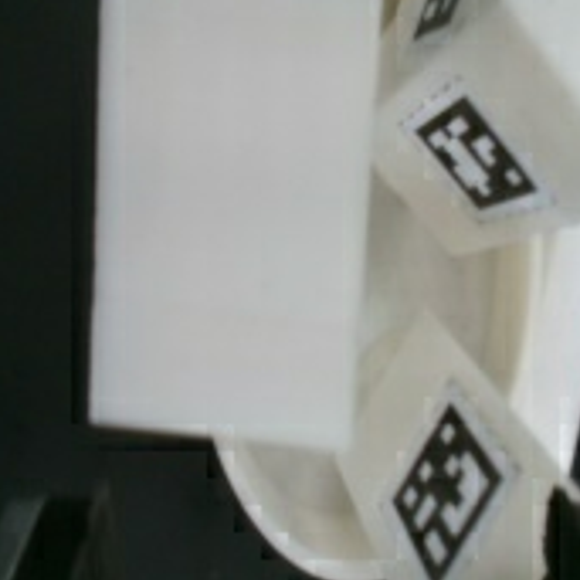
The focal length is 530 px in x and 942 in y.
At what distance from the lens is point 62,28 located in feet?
0.520

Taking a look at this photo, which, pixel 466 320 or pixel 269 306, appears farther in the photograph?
pixel 466 320

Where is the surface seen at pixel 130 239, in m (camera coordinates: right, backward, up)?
(-0.020, -0.069, 0.004)

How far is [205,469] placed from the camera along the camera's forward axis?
0.588 ft

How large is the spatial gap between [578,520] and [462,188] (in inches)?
2.36

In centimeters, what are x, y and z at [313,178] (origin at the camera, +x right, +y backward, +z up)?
(0.3, -6.8, 0.8)

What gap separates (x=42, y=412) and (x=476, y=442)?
5.05 inches

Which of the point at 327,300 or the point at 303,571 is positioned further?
the point at 303,571

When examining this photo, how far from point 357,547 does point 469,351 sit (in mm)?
53

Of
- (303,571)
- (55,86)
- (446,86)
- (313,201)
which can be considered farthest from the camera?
(303,571)

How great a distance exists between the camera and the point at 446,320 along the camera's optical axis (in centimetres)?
17.7

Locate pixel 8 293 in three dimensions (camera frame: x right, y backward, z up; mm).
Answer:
(-85, -164, -1)

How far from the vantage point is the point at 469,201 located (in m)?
0.130

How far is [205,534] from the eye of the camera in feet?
0.595

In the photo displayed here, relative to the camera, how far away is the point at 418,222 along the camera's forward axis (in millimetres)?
172

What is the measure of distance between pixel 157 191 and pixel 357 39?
0.090ft

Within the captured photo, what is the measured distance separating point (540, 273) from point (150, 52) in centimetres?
13.2

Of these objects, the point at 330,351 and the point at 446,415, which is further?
the point at 446,415

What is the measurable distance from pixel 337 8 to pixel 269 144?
1.3cm

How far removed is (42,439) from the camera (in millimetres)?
170

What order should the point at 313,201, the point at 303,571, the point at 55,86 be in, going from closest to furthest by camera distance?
1. the point at 313,201
2. the point at 55,86
3. the point at 303,571

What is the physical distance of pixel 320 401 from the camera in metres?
0.071

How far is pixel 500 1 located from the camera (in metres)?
0.085
